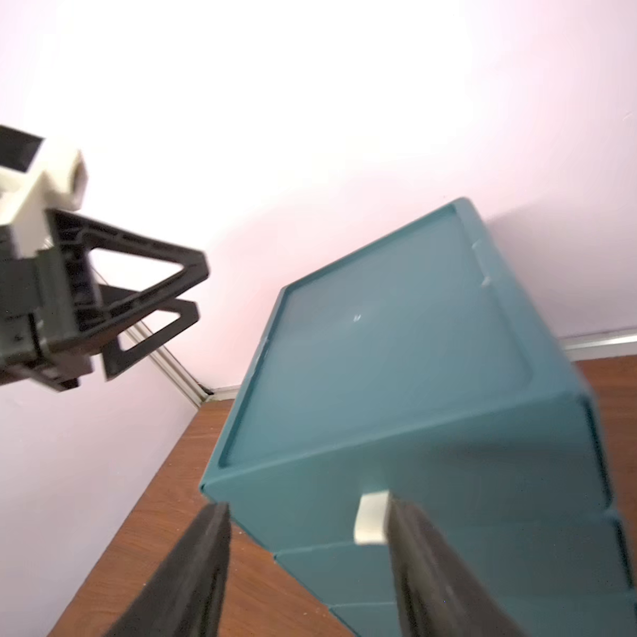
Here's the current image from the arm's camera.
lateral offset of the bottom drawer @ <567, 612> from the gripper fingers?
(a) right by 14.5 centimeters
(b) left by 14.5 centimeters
a

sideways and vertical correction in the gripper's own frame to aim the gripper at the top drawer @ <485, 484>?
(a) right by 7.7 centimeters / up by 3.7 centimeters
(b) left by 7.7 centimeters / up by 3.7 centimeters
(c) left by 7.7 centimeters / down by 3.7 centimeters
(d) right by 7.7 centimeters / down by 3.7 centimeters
d

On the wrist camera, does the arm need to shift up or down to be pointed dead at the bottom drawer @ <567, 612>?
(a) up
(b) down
b

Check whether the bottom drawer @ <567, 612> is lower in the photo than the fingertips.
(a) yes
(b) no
a

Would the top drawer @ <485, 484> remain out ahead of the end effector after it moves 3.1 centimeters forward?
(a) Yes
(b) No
a

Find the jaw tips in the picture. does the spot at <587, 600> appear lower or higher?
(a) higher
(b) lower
b

